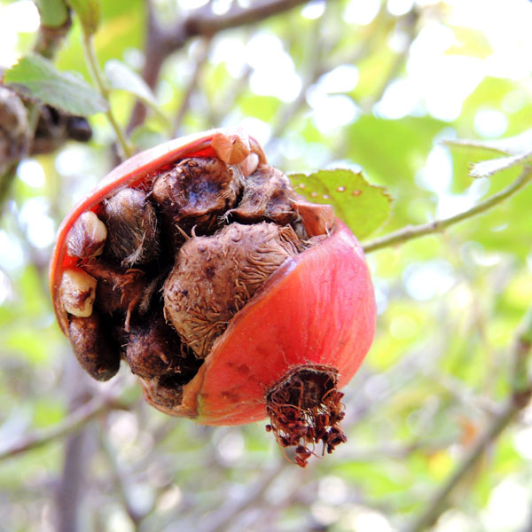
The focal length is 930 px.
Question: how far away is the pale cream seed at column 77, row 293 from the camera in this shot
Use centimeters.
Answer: It's about 6.3cm away.

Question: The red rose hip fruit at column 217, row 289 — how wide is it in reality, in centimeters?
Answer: 2.1cm wide.

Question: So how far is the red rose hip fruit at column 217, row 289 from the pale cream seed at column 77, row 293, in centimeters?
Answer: The distance is about 1.0cm.

